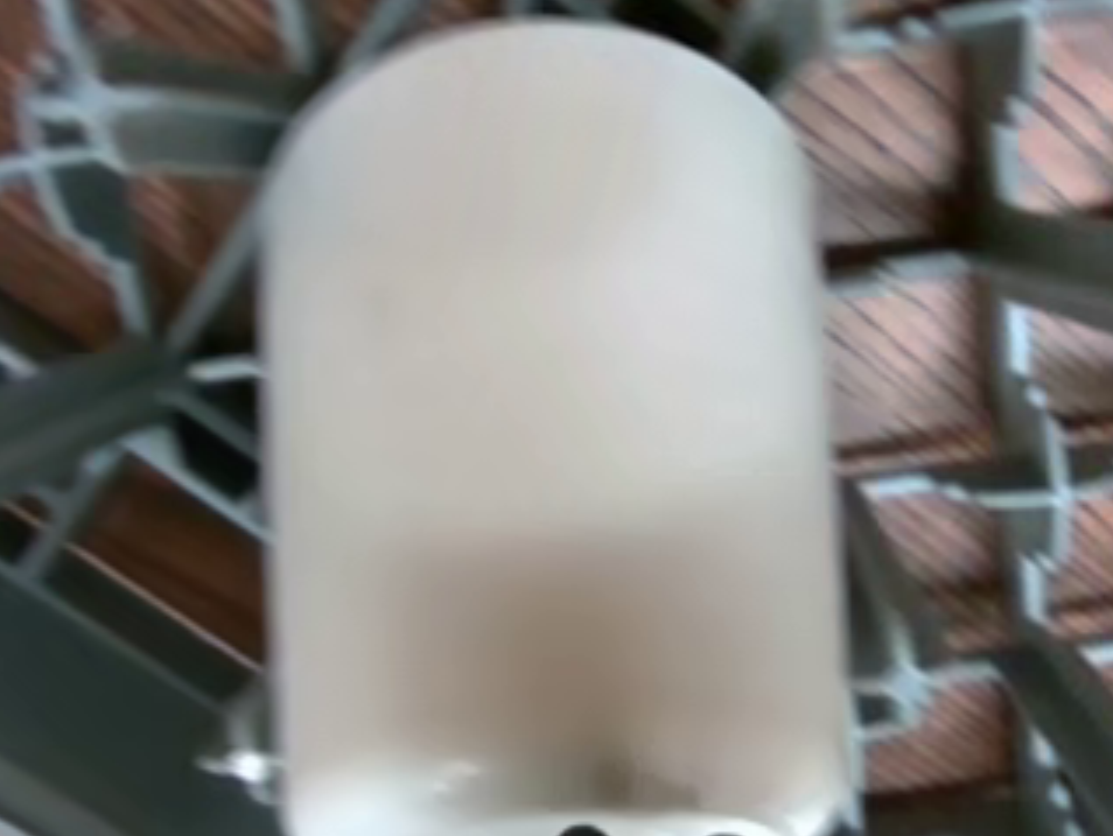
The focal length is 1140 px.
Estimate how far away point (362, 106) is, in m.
0.124
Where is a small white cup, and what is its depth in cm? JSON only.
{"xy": [554, 480], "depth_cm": 10.9}
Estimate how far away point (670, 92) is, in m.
0.126
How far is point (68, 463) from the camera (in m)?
0.160
